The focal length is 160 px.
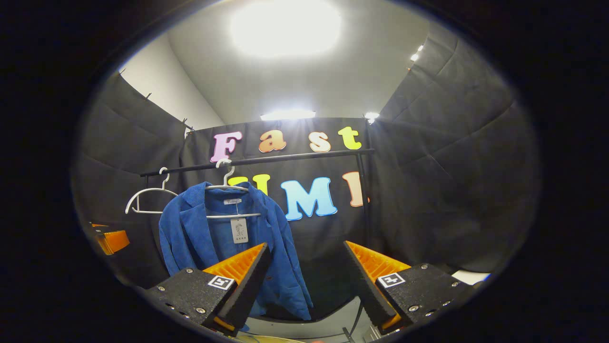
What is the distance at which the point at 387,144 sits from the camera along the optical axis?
3.319ft

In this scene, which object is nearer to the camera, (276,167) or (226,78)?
(276,167)

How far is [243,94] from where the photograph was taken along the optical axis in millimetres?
2185

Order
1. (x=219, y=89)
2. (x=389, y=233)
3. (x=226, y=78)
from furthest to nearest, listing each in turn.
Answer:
(x=219, y=89), (x=226, y=78), (x=389, y=233)

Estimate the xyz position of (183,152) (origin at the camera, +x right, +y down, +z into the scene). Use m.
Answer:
(-1.135, -0.239, 1.087)

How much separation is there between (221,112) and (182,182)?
230.4cm

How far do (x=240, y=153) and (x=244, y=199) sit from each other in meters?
0.877

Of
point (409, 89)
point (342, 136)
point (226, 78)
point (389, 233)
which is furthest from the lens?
point (226, 78)

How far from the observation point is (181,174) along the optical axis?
39.67 inches

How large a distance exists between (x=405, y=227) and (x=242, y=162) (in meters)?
0.940

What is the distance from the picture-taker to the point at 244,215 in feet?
1.389

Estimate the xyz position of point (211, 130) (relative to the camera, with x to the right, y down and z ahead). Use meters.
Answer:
(-0.926, -0.499, 1.252)

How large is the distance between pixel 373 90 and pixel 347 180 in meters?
2.415

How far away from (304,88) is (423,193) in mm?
2506

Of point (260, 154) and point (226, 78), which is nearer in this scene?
point (260, 154)

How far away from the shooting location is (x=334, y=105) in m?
2.783

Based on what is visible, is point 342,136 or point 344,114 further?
point 344,114

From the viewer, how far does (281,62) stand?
156.8 centimetres

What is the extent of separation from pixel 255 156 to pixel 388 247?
4.223 feet

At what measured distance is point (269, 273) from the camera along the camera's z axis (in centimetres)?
39.8

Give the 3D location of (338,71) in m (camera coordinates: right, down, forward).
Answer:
(0.533, -1.837, 1.818)

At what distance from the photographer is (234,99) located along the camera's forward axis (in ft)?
7.431

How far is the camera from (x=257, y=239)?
41.6cm
